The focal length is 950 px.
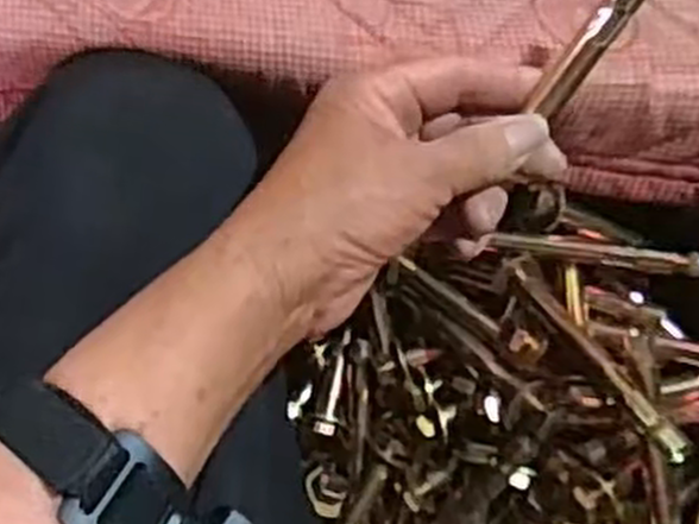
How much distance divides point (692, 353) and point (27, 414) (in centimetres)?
31.5

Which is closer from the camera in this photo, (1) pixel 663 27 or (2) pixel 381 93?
(2) pixel 381 93

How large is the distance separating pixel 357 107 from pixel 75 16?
13.7 cm

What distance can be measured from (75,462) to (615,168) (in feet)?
0.960

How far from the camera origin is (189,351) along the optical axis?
1.034ft

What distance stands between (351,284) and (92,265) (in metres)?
0.099

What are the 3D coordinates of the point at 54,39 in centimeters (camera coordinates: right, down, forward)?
(-13.0, -9.9, 40.0)

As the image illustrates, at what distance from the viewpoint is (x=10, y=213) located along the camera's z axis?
38.0 centimetres

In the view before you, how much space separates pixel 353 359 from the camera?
1.773 feet

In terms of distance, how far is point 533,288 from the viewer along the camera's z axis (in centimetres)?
48.8

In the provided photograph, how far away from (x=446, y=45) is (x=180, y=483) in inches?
8.64

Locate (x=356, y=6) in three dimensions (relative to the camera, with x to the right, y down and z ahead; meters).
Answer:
(0.002, -0.112, 0.420)

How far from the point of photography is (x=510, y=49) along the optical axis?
16.67 inches

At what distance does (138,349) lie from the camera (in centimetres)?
31.4

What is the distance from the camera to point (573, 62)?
0.375 m

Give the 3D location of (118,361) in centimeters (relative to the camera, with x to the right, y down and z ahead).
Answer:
(-7.6, 3.3, 31.0)

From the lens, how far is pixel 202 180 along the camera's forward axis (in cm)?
39.1

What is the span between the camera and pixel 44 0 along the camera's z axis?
397mm

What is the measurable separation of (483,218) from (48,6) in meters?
0.204

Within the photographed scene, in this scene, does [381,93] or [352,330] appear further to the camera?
[352,330]

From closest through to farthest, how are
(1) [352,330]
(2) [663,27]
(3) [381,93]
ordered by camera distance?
(3) [381,93] < (2) [663,27] < (1) [352,330]

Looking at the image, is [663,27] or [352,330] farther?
[352,330]

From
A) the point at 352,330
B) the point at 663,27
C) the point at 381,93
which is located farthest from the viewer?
the point at 352,330
